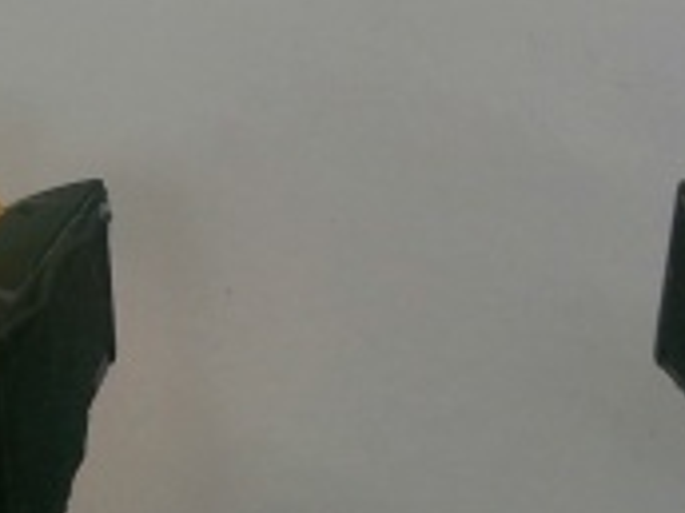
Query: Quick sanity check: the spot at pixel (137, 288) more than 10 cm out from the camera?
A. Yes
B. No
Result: A
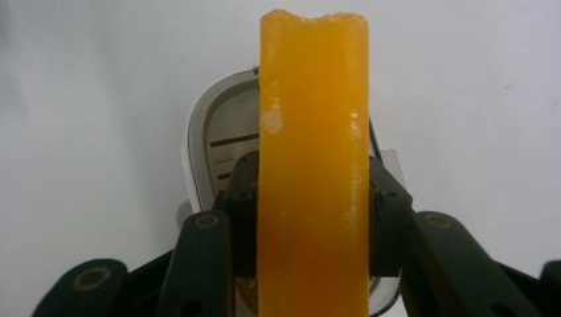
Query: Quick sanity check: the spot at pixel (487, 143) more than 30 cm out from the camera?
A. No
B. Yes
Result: A
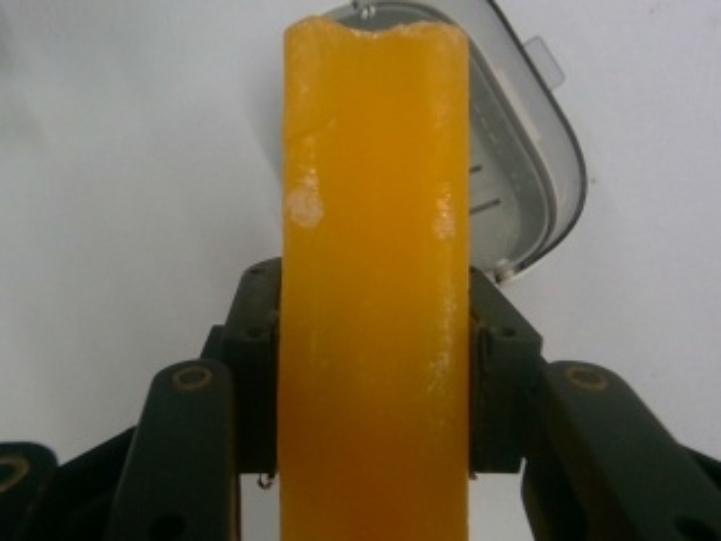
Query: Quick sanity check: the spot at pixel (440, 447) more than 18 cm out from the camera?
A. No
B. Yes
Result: A
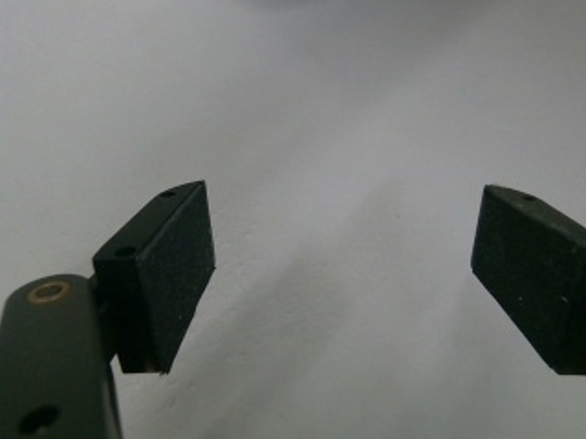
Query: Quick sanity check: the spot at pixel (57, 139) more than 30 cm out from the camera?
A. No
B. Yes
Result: A
